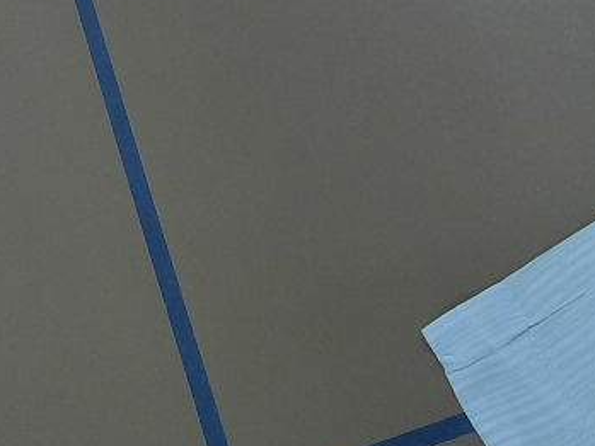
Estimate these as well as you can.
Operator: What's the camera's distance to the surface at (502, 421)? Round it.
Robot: In this image, the depth of the surface at (502, 421) is roughly 39 cm.
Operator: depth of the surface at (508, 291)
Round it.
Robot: As far as I can tell, the surface at (508, 291) is 41 cm from the camera.
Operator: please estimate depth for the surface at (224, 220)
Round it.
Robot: The surface at (224, 220) appears at a camera distance of 42 cm.
